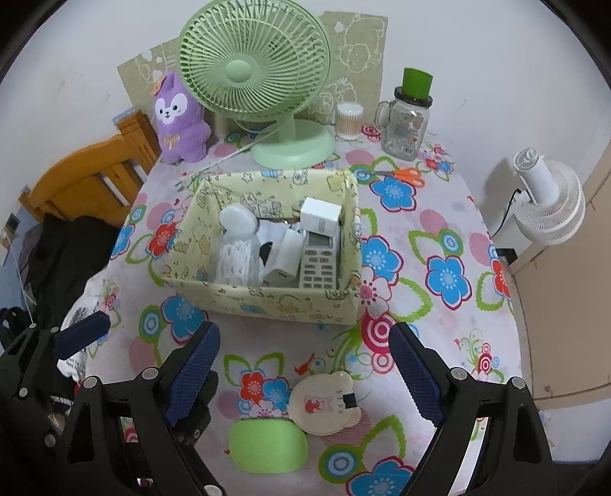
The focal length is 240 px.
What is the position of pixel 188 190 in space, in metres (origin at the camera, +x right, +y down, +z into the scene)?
(-0.228, -0.141, 0.412)

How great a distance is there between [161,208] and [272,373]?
36.9 centimetres

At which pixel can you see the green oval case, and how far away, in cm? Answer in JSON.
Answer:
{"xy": [267, 445], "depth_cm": 20.4}

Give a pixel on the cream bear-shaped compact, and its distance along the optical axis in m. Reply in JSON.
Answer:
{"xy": [325, 405], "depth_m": 0.224}

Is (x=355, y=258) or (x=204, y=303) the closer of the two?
(x=355, y=258)

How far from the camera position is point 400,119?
13.53 inches

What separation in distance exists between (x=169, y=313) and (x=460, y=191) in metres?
0.550

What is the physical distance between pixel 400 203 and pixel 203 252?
31.1 centimetres

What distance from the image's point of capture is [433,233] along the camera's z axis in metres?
0.330

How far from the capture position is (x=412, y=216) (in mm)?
347

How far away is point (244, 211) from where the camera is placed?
30.2 cm

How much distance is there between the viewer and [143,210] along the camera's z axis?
39.8 cm

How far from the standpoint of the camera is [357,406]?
0.222 metres

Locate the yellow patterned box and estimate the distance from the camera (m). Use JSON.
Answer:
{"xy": [267, 300], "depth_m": 0.204}

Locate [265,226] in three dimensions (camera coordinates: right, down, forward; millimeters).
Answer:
(-57, -52, 341)

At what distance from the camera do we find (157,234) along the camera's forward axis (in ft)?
1.203

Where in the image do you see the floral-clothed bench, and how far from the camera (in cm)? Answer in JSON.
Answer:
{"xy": [439, 237], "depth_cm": 32.7}

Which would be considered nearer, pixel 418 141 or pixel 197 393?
pixel 197 393

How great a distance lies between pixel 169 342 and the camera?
27.4 centimetres

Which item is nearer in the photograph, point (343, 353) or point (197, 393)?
point (197, 393)

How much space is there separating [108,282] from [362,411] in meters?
0.462
